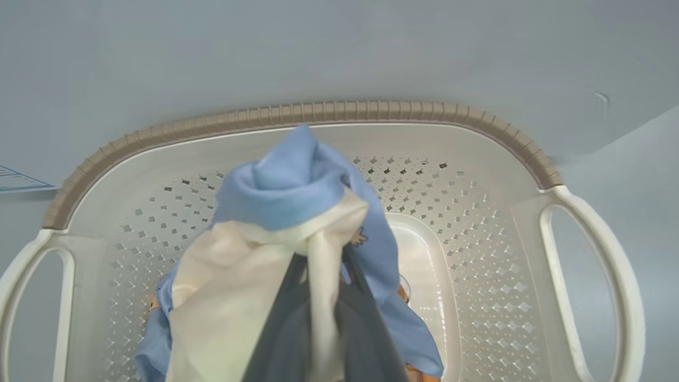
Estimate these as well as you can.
In camera coordinates, the spot at pixel (249, 107) has a depth of 194 mm.
The spot at pixel (260, 120) is at a depth of 188 mm.
The camera depth at the spot at pixel (360, 113) is 186 mm.
The straight-line distance between the spot at pixel (427, 300) and the spot at pixel (458, 330) is 34 mm.
In this image, the depth of the spot at pixel (461, 334) is roughly 271 mm.
The distance from the camera to the spot at pixel (459, 344) is 271 mm.
